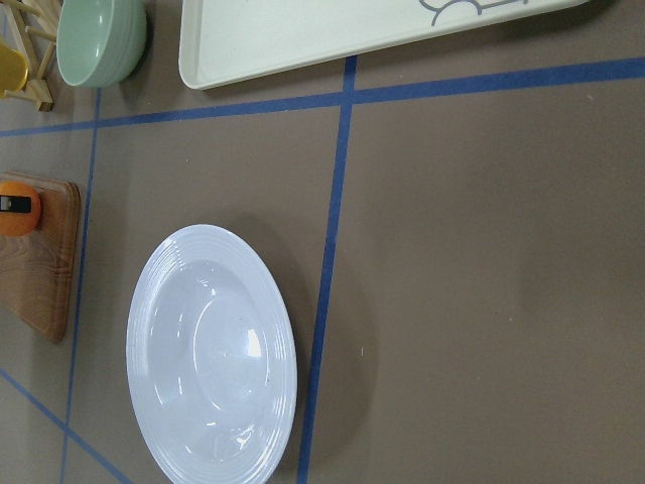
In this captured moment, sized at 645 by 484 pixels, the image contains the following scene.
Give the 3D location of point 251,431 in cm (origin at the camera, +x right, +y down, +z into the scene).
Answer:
(-5.5, 14.7, 35.8)

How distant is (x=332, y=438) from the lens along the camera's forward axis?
33.4 cm

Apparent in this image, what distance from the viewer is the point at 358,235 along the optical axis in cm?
32.7

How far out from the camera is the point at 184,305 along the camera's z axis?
1.392 ft

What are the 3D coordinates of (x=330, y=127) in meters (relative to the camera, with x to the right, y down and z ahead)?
(0.005, -0.084, 0.347)

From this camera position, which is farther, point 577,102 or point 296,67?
point 296,67

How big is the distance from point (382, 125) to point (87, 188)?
44.6 centimetres

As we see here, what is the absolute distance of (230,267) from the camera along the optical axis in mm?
366

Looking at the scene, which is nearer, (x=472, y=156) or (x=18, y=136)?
(x=472, y=156)

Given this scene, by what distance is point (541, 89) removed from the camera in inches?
10.00

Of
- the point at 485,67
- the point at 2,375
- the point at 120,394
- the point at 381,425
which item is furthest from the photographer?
the point at 2,375

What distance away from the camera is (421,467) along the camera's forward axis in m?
0.290

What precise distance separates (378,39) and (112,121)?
1.262 feet

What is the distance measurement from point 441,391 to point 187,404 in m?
0.238

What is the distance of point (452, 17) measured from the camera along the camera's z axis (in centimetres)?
28.6

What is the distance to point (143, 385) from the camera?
43.1cm

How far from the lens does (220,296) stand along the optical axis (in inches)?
15.91

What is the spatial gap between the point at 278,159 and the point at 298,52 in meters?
0.085

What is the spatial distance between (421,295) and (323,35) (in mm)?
207

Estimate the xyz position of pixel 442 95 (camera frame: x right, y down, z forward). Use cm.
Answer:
(7.5, -9.1, 29.0)

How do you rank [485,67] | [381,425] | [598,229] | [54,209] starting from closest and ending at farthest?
[598,229], [485,67], [381,425], [54,209]

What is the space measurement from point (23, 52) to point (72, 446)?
0.589m
